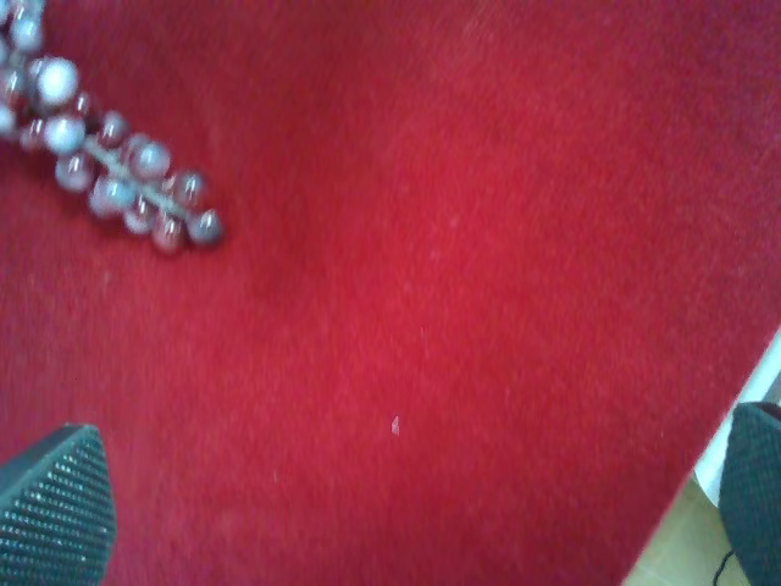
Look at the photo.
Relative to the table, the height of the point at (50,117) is 4 cm.
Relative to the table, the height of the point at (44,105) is 4 cm.
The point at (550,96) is 0 cm above the table.
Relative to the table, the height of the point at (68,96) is 4 cm.
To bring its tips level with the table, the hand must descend 24 cm.
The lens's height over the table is 36 cm.
